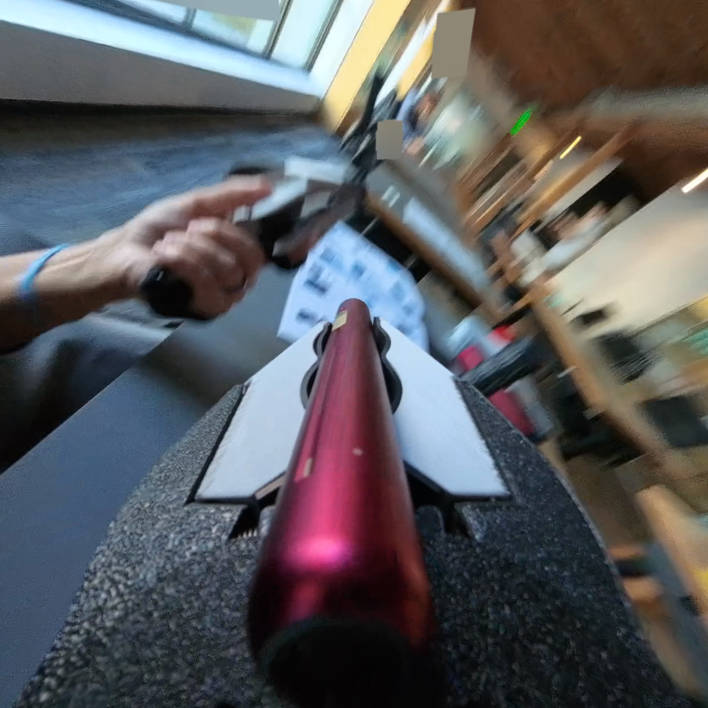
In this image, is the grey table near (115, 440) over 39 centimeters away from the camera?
No.
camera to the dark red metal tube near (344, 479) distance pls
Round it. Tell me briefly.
About 5 centimeters.
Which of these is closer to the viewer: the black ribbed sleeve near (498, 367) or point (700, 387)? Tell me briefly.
The black ribbed sleeve near (498, 367) is the nearer one.
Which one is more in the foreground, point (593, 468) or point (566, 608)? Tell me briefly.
Point (566, 608) is nearer the lens.
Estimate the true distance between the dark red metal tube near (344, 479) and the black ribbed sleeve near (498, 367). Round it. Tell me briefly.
About 46 centimeters apart.
